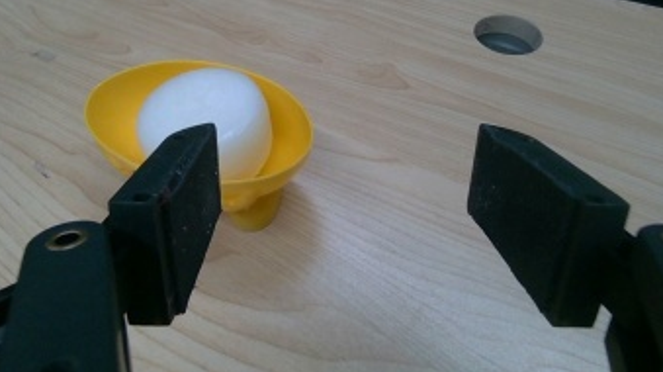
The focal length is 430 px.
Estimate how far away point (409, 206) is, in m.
0.24
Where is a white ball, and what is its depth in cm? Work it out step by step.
Location: (208, 94)
Edge pixels: (147, 99), (271, 138)
Span in pixels = √((271 − 147)² + (138 − 99)²) = 130 px
Physical span ≈ 6.4 cm
Depth = focal length × physical span ÷ span in pixels = 430 × 6.4 ÷ 130 = 21.2 cm
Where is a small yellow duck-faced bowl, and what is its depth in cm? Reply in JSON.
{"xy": [251, 194], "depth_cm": 19.5}
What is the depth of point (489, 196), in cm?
9.4
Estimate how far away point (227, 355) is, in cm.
19.4
